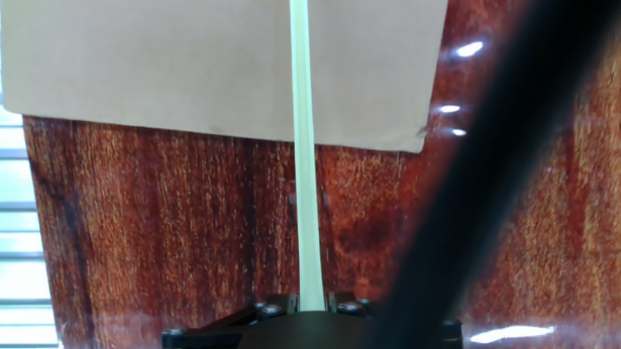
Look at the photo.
- The spot at (x=556, y=134) — depth?
- 319 millimetres
- How far into the scene is the spot at (x=119, y=289), counting from the camera?
- 353 millimetres
- Taking depth into account, what's the distance between the spot at (x=466, y=39) and the spot at (x=565, y=226)?
- 161 millimetres
- If I'm looking through this camera, how far away is the spot at (x=619, y=146)?
- 327 millimetres
- Which of the spot at (x=565, y=226) and the spot at (x=158, y=18) is the camera farther from?
- the spot at (x=565, y=226)
